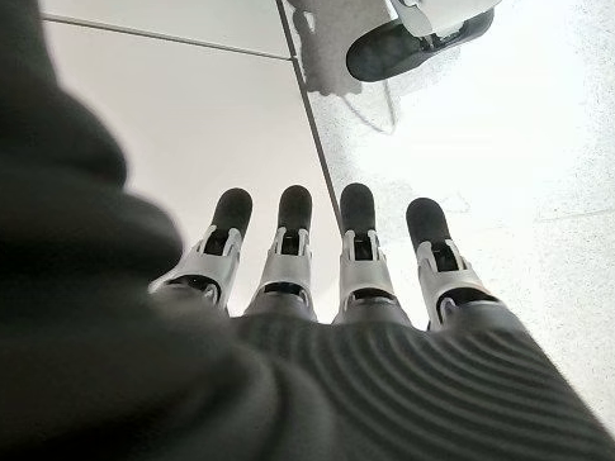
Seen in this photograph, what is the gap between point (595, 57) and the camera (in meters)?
0.489

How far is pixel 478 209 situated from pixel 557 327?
0.692 feet

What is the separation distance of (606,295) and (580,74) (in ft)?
1.020

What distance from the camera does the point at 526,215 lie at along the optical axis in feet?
1.924

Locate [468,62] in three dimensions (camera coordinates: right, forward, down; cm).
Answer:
(22.3, 53.7, -23.4)

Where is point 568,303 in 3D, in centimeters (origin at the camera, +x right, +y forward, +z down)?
(38.0, 61.5, 10.2)

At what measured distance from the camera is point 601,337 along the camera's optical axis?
616mm

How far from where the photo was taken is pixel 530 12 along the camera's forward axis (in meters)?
0.493

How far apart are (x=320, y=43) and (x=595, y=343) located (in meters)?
0.602

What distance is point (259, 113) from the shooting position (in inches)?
16.22

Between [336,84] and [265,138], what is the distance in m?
0.247

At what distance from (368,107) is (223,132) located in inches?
13.00

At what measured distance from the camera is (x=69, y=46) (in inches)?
8.14

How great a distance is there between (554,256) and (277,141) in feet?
1.446

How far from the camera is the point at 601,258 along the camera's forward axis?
1.885 feet

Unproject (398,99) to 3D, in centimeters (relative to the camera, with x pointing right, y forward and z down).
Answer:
(13.8, 58.4, -19.9)

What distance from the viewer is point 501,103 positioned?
0.542 m

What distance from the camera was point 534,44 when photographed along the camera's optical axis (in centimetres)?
50.5
